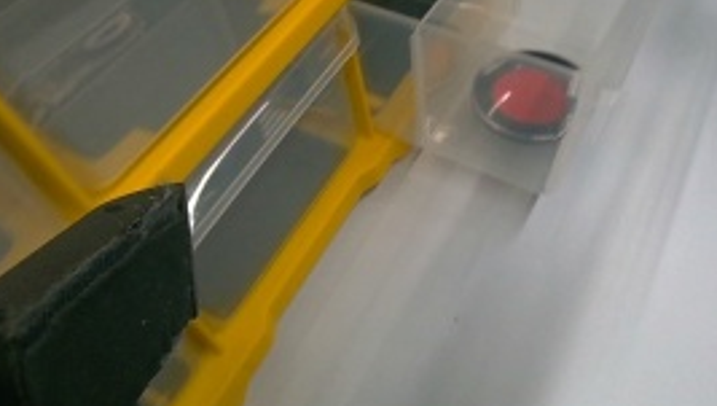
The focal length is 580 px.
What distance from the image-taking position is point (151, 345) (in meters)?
0.08

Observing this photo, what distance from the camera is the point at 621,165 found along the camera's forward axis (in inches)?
11.51

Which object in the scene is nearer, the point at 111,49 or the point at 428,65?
the point at 111,49

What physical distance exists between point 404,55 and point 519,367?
140 mm

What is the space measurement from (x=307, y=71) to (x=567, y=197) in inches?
5.93

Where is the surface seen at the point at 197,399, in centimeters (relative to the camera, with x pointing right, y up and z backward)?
(-6.0, -7.4, -23.5)

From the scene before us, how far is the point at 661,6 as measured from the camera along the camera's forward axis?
0.35 metres

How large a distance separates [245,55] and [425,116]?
9.3 cm

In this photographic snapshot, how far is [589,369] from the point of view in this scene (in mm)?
239

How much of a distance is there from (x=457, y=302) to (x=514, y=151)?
73mm

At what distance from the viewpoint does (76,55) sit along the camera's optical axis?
0.491ft

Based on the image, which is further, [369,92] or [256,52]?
[369,92]

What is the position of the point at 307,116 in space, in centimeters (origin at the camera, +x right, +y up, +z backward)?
(-2.1, 3.7, -25.0)

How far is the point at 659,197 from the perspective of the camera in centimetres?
27.9

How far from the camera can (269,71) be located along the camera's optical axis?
20.1cm

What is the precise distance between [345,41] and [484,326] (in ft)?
0.45

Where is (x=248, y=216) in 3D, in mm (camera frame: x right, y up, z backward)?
(-43, -5, -238)

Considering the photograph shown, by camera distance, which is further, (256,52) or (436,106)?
(436,106)

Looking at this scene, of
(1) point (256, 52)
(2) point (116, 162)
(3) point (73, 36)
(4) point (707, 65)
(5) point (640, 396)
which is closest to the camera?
(3) point (73, 36)

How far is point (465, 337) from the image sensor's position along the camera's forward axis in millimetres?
256

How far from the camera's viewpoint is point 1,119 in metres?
0.14

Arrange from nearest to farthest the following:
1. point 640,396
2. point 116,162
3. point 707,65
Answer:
point 116,162
point 640,396
point 707,65

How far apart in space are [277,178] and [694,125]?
0.740 feet
